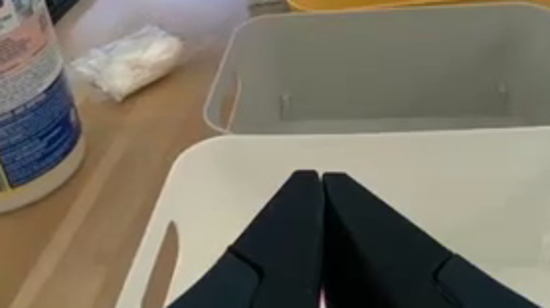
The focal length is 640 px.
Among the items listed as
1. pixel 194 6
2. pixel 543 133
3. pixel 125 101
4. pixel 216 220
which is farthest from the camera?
pixel 194 6

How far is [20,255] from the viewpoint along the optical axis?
0.37 meters

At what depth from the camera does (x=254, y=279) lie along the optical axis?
6.9cm

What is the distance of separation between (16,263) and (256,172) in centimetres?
15.9

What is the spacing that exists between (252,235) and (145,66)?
449 millimetres

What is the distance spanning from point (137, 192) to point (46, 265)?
7.3 cm

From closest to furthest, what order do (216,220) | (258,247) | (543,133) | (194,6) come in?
1. (258,247)
2. (543,133)
3. (216,220)
4. (194,6)

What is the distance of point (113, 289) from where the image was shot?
34.4 cm

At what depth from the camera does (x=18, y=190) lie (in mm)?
397

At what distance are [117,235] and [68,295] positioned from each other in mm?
47

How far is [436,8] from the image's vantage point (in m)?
0.39

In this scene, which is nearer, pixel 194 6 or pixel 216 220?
pixel 216 220

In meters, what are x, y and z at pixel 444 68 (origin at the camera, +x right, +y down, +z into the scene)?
(0.109, -0.056, 0.414)

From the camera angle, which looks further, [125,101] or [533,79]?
[125,101]

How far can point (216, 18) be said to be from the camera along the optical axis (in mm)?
621

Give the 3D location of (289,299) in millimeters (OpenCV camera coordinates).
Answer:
(1, 14, 65)

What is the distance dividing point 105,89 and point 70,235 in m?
0.15

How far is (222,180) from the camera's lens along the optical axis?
30.6 cm

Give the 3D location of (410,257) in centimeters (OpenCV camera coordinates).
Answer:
(1.5, 1.2, 7.5)

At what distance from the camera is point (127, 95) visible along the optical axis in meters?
0.50

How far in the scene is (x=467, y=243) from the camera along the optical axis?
1.038 feet

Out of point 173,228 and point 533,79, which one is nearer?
point 173,228

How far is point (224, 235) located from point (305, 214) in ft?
0.77
